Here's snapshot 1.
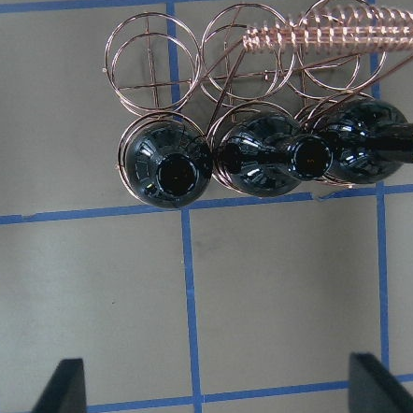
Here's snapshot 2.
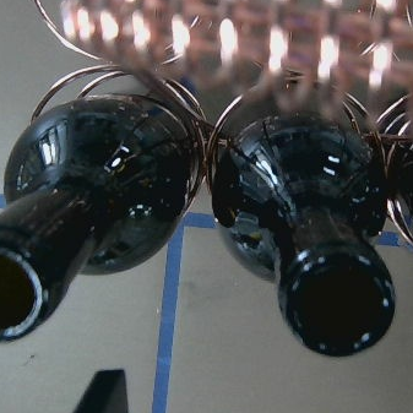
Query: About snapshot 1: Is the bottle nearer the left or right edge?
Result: right
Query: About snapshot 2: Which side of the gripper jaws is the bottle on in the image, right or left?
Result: left
